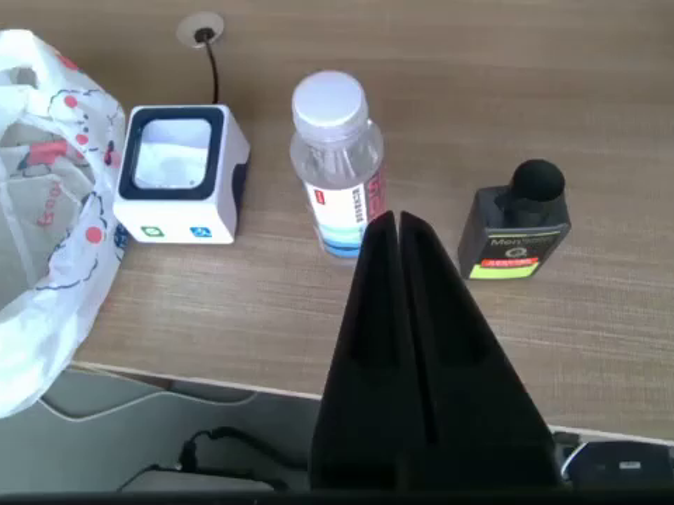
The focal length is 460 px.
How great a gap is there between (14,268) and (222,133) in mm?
236

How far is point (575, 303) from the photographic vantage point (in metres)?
0.385

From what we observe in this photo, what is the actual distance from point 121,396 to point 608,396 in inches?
39.52

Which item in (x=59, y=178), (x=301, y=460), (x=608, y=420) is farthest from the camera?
(x=301, y=460)

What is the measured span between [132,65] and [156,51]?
0.033m

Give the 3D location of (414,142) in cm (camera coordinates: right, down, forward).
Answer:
(8.2, -11.4, 47.1)

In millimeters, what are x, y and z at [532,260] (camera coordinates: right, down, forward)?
(158, 6, 359)

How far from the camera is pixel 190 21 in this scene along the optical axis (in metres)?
0.576

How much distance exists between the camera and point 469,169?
452 millimetres

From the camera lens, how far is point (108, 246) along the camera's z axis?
16.43 inches

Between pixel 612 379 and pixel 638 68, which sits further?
pixel 638 68

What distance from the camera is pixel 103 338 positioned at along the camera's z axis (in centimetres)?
40.8

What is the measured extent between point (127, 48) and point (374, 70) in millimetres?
305

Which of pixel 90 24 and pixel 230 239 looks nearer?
pixel 230 239

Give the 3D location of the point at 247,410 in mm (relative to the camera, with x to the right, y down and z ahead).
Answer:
(-190, 342, 994)

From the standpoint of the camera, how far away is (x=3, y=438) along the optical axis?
1032mm

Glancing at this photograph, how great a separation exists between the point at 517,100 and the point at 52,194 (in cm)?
49.1

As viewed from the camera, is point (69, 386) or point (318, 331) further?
point (69, 386)

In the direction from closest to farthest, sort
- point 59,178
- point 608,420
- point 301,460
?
point 608,420
point 59,178
point 301,460

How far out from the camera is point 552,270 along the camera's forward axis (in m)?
0.399

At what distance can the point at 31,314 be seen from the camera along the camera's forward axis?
365 mm

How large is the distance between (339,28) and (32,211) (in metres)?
0.390

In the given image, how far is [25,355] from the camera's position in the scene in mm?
377
